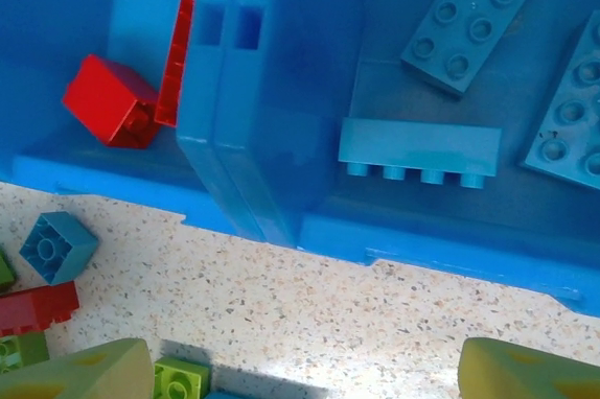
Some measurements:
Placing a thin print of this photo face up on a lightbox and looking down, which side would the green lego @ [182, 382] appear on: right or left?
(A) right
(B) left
(B)
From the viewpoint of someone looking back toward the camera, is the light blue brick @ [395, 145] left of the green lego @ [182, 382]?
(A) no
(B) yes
(B)
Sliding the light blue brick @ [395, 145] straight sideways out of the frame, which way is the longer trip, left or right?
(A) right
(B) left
(B)
